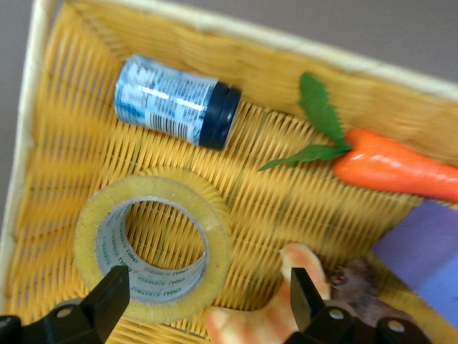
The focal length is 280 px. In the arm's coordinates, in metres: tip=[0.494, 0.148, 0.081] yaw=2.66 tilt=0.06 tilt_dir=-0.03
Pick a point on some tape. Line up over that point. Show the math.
Tape: pixel (218, 244)
Where the gripper would land: (217, 252)
Offset right in the image ≈ 0.000 m
Offset up in the image ≈ 0.006 m
Image right, in the arm's axes = (cos(yaw), sin(yaw)) = (cos(2.66), sin(2.66)) = (-0.886, 0.463)
Image up, in the arm's axes = (-sin(yaw), cos(yaw)) = (-0.463, -0.886)
Move = offset right · image right + offset up · image up = 0.000 · (-0.886, 0.463) + 0.006 · (-0.463, -0.886) = (-0.003, -0.005) m
Target = tip + move = (0.494, 0.148) + (-0.003, -0.005) = (0.491, 0.143) m
Distance to move = √((-0.003)² + (-0.005)²) = 0.006 m
Lined up to begin with (within 0.02 m)? 0.006 < 0.02, so yes
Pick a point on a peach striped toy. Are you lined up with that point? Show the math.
Peach striped toy: pixel (268, 319)
Where the gripper would land: (217, 252)
Offset right in the image ≈ 0.038 m
Offset up in the image ≈ -0.068 m
Image right, in the arm's axes = (cos(yaw), sin(yaw)) = (cos(2.66), sin(2.66)) = (-0.886, 0.463)
Image up, in the arm's axes = (-sin(yaw), cos(yaw)) = (-0.463, -0.886)
Move = offset right · image right + offset up · image up = 0.038 · (-0.886, 0.463) + (-0.068) · (-0.463, -0.886) = (-0.002, 0.078) m
Target = tip + move = (0.494, 0.148) + (-0.002, 0.078) = (0.492, 0.226) m
Distance to move = √((-0.002)² + 0.078²) = 0.078 m
Lined up (within 0.02 m)? 0.078 ≥ 0.02, so no
